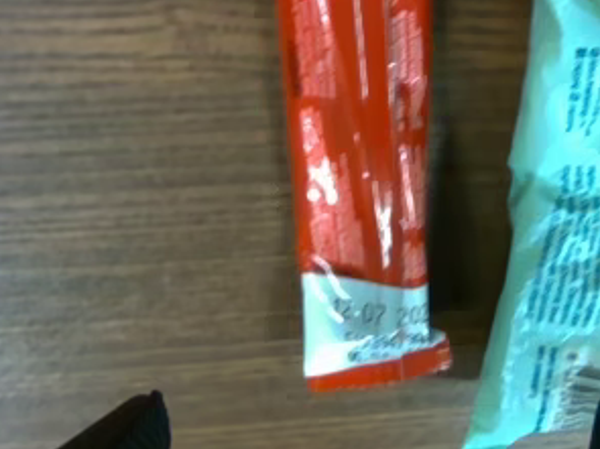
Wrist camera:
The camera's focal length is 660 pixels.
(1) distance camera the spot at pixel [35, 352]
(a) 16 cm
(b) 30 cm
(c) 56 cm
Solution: (a) 16 cm
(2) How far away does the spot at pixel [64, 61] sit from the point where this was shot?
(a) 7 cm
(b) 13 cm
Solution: (b) 13 cm
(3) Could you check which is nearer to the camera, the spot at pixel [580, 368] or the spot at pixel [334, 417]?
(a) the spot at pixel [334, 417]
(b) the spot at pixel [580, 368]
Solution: (b) the spot at pixel [580, 368]
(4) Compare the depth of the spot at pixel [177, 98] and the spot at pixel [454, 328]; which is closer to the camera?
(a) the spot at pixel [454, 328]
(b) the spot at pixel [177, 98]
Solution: (b) the spot at pixel [177, 98]
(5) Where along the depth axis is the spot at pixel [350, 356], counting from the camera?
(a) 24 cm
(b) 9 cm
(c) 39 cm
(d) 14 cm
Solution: (d) 14 cm
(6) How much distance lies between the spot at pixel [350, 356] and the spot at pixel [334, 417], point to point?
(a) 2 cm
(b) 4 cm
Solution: (b) 4 cm
